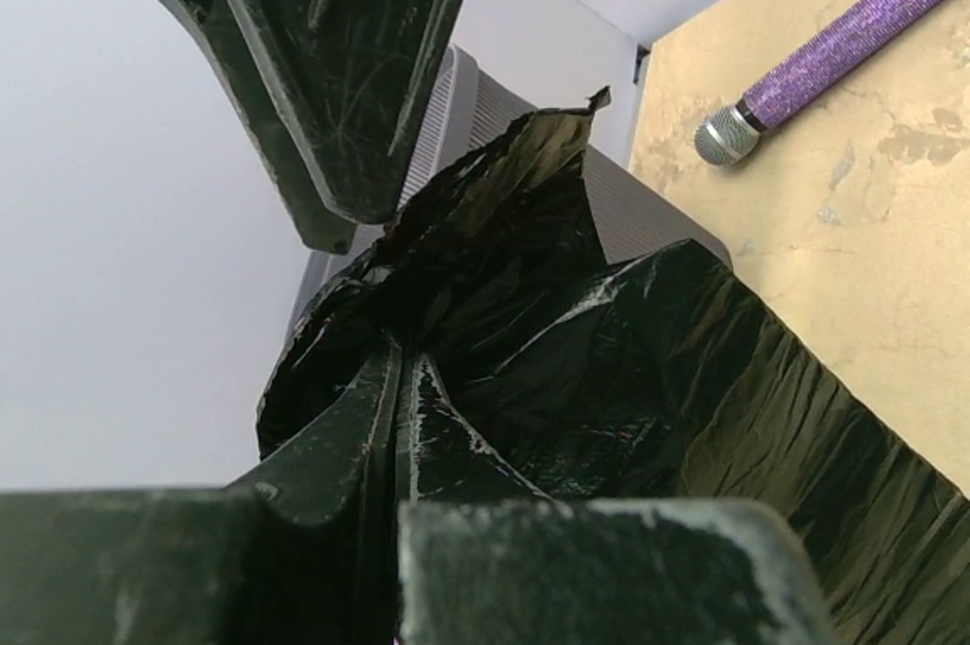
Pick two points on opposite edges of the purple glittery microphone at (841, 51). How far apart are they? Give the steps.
Physical size ≈ 3.8 cm
Opposite edges: (824, 29), (853, 66)
Apparent size = √((853 − 824)² + (66 − 29)²) = 47 px
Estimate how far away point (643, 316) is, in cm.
14.3
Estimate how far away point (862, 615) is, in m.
0.163
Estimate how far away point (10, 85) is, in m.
0.534
